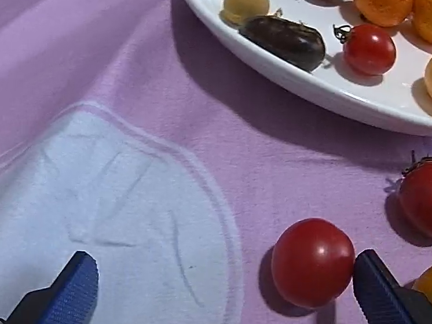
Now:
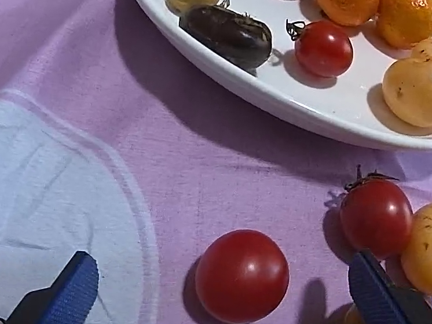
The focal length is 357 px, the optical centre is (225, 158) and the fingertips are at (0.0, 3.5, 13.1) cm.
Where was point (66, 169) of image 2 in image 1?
[147, 172]
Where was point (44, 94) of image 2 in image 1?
[119, 104]
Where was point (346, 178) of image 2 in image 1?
[401, 165]
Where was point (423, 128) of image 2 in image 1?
out of view
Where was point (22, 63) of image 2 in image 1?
[93, 78]
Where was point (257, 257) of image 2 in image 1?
[324, 242]
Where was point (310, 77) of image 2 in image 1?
[360, 76]
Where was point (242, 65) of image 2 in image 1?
[303, 67]
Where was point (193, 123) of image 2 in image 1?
[258, 124]
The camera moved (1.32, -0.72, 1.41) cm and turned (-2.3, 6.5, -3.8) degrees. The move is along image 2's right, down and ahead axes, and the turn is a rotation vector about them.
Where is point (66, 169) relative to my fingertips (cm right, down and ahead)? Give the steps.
Same point in image 1: (147, 172)
Lens distortion: too large to triangulate
Depth by eye: about 13.7 cm
Right of the camera: about -6.5 cm
Down from the camera: about 0.5 cm
Offset = (right, down, depth) - fingertips = (-6.5, 0.5, 13.7) - (0.0, 3.5, 13.1) = (-6.5, -3.0, 0.6) cm
Would the fingertips close on that exact spot? no
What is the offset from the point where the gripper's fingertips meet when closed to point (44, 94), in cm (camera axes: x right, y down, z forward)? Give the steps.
Same point in image 1: (119, 104)
Lens distortion: too large to triangulate
Depth by eye: about 14.5 cm
Right of the camera: about -8.2 cm
Down from the camera: about -2.9 cm
Offset = (right, down, depth) - fingertips = (-8.2, -2.9, 14.5) - (0.0, 3.5, 13.1) = (-8.2, -6.4, 1.4) cm
Would the fingertips close on that exact spot? no
